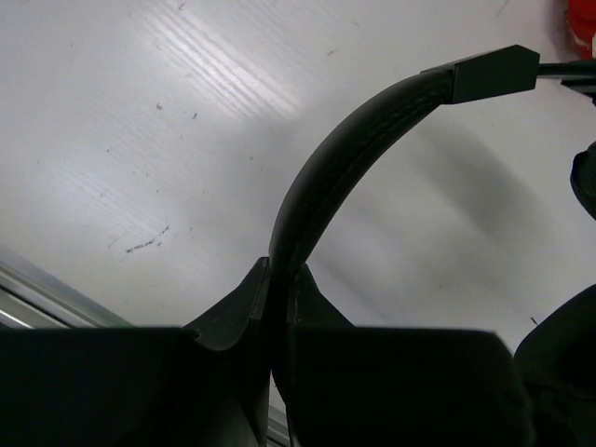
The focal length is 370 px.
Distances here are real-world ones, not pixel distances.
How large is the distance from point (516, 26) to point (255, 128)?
21.3cm

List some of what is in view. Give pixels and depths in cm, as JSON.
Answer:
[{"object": "headband", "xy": [354, 140], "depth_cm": 9.7}]

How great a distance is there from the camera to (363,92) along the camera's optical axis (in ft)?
0.906

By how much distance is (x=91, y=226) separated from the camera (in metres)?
0.282

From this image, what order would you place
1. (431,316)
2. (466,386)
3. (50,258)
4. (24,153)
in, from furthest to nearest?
(431,316), (50,258), (24,153), (466,386)

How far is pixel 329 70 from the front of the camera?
0.884ft

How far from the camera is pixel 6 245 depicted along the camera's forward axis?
10.99 inches

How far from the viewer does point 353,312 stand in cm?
32.5

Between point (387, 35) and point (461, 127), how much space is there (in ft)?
0.301

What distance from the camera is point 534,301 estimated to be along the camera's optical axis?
341mm

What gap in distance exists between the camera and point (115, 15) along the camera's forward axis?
0.245 meters

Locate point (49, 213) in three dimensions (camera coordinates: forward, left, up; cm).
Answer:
(27.6, 18.9, 1.0)

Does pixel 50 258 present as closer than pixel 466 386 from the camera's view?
No

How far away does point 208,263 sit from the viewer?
11.77 inches

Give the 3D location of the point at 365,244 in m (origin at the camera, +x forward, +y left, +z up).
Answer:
(0.309, -0.057, -0.015)

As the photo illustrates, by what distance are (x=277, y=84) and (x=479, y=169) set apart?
178mm

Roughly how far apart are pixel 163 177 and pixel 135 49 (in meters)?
0.090

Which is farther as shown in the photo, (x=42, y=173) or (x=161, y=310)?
(x=161, y=310)
